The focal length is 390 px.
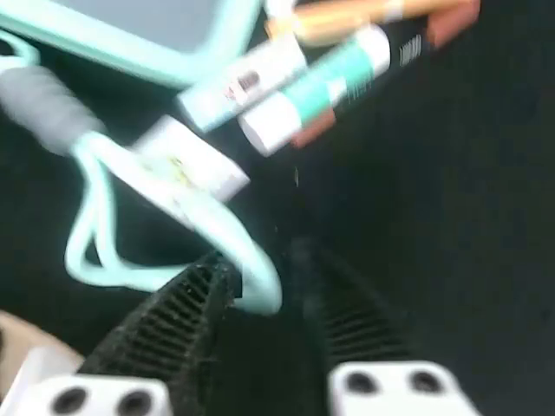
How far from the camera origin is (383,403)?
0.235 feet

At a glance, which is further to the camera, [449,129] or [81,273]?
[449,129]

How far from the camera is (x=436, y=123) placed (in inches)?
9.34

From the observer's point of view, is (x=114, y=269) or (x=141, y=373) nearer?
(x=141, y=373)

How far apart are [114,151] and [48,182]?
0.044 metres

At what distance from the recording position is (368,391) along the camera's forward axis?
7.6 centimetres

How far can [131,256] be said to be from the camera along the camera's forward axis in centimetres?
18.0

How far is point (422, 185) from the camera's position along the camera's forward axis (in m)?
0.239

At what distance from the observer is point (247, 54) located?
0.610 feet

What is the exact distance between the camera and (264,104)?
183 millimetres

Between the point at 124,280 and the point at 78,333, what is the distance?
31mm

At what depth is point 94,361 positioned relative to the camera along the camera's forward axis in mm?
83

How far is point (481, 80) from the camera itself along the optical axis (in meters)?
0.246

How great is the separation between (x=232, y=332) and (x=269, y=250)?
46 mm

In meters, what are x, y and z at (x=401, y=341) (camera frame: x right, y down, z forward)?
(0.029, 0.031, 0.089)

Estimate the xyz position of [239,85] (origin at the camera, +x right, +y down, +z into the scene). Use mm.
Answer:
(-14, -52, 172)

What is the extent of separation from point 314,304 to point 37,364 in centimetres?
13.2

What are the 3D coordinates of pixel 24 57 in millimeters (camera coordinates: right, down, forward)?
(-94, -56, 150)

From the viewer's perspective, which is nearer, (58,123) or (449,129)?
(58,123)

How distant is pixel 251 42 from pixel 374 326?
14.4cm

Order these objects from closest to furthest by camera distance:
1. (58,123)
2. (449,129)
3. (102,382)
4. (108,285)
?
(102,382)
(58,123)
(108,285)
(449,129)

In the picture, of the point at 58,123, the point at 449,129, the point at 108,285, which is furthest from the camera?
the point at 449,129

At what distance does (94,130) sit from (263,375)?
14.9 cm
